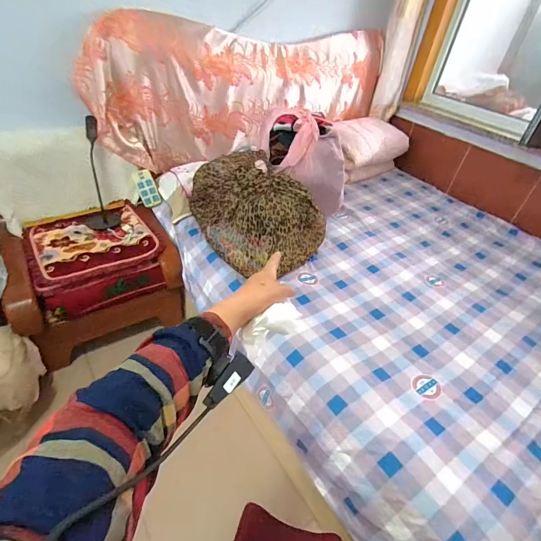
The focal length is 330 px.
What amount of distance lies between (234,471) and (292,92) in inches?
76.39

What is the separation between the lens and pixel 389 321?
4.176ft

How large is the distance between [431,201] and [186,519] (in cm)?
197.1

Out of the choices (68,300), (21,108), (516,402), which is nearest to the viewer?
(516,402)

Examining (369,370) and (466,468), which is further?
(369,370)

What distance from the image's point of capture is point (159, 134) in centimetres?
167.2

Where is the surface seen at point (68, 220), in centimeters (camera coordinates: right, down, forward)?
(-96.3, -23.8, 159.4)

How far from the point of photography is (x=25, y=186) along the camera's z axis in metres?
1.557

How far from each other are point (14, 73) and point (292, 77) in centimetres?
133.9

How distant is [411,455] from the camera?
35.10 inches

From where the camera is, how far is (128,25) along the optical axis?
54.32 inches

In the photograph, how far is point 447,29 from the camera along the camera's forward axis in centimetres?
191.6

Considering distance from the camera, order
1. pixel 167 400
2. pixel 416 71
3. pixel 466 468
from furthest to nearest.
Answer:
pixel 416 71 → pixel 466 468 → pixel 167 400

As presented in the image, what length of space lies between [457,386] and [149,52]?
1795 millimetres

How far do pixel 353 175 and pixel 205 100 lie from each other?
3.110 ft

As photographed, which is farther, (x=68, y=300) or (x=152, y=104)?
(x=152, y=104)

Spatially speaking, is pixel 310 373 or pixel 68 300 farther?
pixel 68 300

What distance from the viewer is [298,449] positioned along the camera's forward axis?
3.565 ft

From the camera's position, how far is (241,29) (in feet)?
5.472

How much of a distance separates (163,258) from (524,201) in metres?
2.013

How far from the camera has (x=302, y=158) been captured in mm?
1553

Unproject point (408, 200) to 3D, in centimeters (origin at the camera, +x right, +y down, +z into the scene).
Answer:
(80.9, -40.8, 196.3)

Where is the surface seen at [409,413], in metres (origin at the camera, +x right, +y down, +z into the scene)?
(0.413, 0.424, 0.992)
